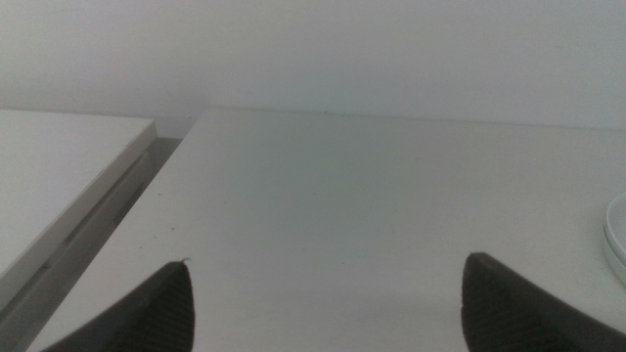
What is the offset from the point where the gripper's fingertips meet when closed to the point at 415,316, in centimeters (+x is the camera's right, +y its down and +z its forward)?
(6.5, 6.8, 19.2)

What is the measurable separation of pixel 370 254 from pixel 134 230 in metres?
0.204

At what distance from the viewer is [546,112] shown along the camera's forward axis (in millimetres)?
601

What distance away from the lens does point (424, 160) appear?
0.509 meters

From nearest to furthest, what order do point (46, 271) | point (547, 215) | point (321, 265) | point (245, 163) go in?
point (321, 265)
point (46, 271)
point (547, 215)
point (245, 163)

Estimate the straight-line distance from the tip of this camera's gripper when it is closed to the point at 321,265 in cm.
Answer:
23.8

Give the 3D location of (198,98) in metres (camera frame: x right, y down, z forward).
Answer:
(-0.169, -0.113, 0.624)

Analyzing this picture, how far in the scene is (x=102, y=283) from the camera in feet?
1.083

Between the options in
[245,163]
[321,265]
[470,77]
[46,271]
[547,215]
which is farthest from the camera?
[470,77]

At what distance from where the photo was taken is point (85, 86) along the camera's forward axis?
0.628 meters

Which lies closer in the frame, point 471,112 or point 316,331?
point 316,331

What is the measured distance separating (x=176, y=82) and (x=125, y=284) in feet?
1.175

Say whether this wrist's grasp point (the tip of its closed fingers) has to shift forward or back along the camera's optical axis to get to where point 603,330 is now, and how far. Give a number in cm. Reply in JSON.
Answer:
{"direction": "back", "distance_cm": 4.1}

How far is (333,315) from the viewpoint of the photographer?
310 millimetres

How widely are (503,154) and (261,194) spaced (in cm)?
29.5

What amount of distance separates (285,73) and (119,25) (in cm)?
22.2

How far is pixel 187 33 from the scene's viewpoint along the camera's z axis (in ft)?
1.899

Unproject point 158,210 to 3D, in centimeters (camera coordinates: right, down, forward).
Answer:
(-14.7, 3.0, 41.1)

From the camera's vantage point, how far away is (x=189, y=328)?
4.47 inches

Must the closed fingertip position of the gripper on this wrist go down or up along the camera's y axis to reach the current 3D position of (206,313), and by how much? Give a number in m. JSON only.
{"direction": "down", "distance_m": 0.066}

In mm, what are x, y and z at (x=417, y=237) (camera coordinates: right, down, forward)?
(86, 51, 384)

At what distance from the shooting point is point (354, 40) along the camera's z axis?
56.8cm

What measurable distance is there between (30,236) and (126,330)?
35.2cm

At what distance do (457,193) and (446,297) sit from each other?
151mm

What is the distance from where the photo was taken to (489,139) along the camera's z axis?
56.3 cm

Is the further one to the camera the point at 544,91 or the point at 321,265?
the point at 544,91

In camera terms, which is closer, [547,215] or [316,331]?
[316,331]
